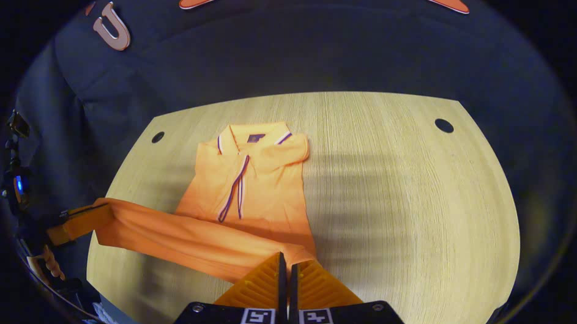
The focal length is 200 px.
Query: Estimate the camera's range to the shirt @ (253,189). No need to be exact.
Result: It's roughly 35 cm from the lens.
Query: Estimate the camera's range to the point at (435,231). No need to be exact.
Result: It's roughly 24 cm from the lens.
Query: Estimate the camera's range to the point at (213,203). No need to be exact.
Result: It's roughly 34 cm from the lens.
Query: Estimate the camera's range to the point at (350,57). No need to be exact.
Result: It's roughly 42 cm from the lens.
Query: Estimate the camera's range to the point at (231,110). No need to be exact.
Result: It's roughly 57 cm from the lens.
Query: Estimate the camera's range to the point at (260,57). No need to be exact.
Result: It's roughly 45 cm from the lens.
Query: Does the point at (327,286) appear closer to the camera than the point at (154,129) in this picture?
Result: yes
